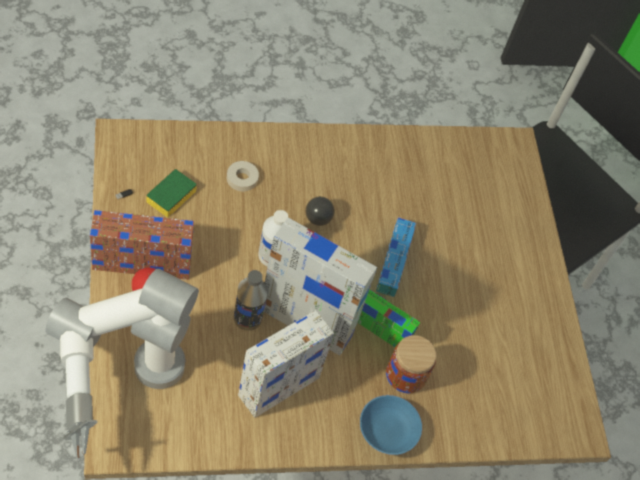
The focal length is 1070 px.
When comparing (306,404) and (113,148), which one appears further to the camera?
(113,148)

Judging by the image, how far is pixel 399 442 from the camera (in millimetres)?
2155

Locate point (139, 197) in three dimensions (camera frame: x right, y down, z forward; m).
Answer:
(-0.403, -0.095, 2.385)

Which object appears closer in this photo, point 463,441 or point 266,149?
point 463,441

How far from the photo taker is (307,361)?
2073mm

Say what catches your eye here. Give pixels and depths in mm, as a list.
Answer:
- box [140, 243]: 2174 mm

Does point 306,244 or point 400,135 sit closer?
point 306,244

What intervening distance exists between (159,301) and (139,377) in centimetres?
26.2

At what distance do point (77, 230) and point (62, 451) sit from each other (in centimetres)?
74.2

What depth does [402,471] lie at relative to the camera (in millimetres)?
3134

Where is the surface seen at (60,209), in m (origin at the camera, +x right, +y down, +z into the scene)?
(-0.838, -0.098, 3.447)

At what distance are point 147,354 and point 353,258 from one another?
0.45 m

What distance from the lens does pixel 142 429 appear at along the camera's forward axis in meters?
2.10

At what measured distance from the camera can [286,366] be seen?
2015mm

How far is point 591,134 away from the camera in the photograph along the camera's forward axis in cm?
394.0

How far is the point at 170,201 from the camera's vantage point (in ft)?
7.73

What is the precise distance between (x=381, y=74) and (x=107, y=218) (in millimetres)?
1971

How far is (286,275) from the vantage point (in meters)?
2.12
